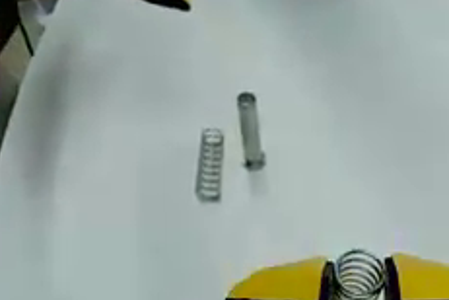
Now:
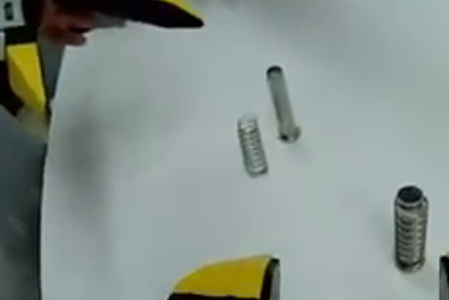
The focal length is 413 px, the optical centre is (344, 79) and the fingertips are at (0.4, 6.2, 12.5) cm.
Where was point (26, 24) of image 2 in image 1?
out of view
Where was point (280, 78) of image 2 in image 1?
[252, 107]
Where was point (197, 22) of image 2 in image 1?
[184, 5]
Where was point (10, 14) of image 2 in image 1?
out of view
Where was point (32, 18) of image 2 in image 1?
out of view
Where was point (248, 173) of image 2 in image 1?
[198, 197]
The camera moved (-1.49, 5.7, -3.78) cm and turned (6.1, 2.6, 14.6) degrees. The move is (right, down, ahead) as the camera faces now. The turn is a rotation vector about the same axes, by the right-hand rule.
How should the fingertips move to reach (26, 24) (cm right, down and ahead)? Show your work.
Same point in image 1: out of view, so can't triangulate
Depth ~ 20.7 cm
Right of the camera ~ -20.6 cm
Down from the camera ~ -3.6 cm
From the fingertips = (right, down, depth) - fingertips = (-20.6, -3.6, 20.7) - (0.4, 6.2, 12.5) = (-21.0, -9.8, 8.2) cm
Between the fingers? no
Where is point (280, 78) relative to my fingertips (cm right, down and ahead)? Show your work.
Same point in image 1: (252, 107)
Lens distortion: small
Corrected for the turn = (252, 107) rotated by (-6.1, -2.6, -14.6) degrees = (247, 177)
Shift in y = 177 - 78 = 99 px
Pixels from centre = 177 - 79 = 98 px
Depth = (focal length * move down - pixels from centre * move ahead) / shift = (413 * 5.7 - 98 * (-3.78)) / 99 = (2354.1 - (-370.44)) / 99 = 2724.54 / 99 = 27.5 cm
Right of the camera = (x - centre x) * depth / focal length = (280 - 344) * 27.5 / 413 = -4.3 cm
Down from the camera = (y - centre y) * depth / focal length = (78 - 79) * 27.5 / 413 = -0.1 cm
From the fingertips = (right, down, depth) - fingertips = (-4.3, -0.1, 27.5) - (0.4, 6.2, 12.5) = (-4.7, -6.3, 15.0) cm
Between the fingers? no
